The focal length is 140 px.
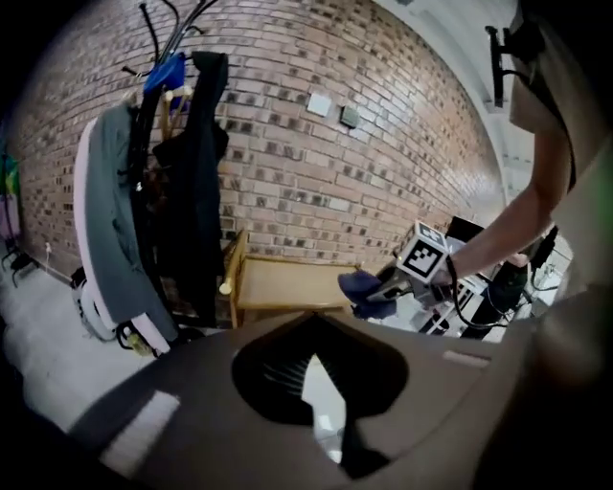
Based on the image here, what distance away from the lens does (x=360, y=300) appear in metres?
0.290

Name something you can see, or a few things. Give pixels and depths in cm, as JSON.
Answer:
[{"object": "cloth", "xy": [369, 289], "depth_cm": 28.3}, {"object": "shelf", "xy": [287, 285], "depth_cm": 57.7}]

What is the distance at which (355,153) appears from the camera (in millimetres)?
626

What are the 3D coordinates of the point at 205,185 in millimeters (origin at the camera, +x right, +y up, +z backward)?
(-335, 191, -392)

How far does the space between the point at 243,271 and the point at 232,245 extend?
182 mm

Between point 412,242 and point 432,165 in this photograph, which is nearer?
point 412,242

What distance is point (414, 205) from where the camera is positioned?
2.859ft

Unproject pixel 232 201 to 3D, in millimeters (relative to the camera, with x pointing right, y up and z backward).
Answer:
(-341, 190, -587)

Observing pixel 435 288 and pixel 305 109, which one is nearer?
pixel 435 288

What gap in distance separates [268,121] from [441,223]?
1.533m

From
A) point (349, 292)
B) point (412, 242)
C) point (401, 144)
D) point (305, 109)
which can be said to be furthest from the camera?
point (401, 144)

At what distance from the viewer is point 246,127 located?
468 millimetres

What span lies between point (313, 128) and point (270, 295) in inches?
27.91

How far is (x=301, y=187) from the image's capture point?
0.640 m

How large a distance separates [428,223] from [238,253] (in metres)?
1.360

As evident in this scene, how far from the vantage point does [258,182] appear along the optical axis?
582 millimetres

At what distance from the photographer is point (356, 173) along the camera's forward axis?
0.674 meters

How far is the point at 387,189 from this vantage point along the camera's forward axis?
76.1cm
